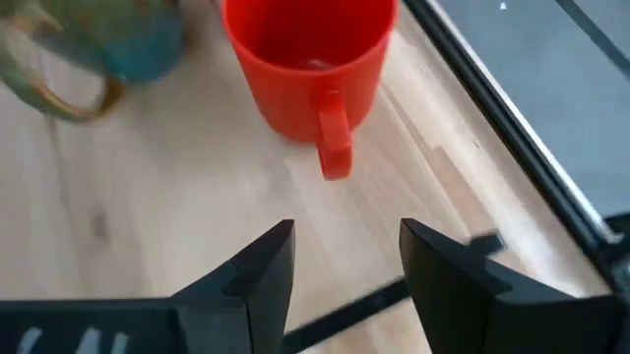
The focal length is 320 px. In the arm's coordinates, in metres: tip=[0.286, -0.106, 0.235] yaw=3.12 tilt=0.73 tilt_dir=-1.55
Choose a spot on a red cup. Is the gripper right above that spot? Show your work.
Red cup: at (309, 43)
Spot straight below the gripper: (342, 263)
Offset right in the image ~ -0.021 m
Offset up in the image ~ 0.135 m
Image right, in the arm's axes = (cos(yaw), sin(yaw)) = (cos(3.12), sin(3.12)) = (-1.000, 0.022)
Image up, in the arm's axes = (-sin(yaw), cos(yaw)) = (-0.022, -1.000)
Move = offset right * image right + offset up * image up = -0.021 * (-1.000, 0.022) + 0.135 * (-0.022, -1.000) = (0.018, -0.135) m
Target = tip + move = (0.286, -0.106) + (0.018, -0.135) = (0.304, -0.241) m
Length of the move = sqrt(0.018**2 + (-0.135)**2) = 0.136 m
Lined up (within 0.02 m)? 0.136 >= 0.02, so no
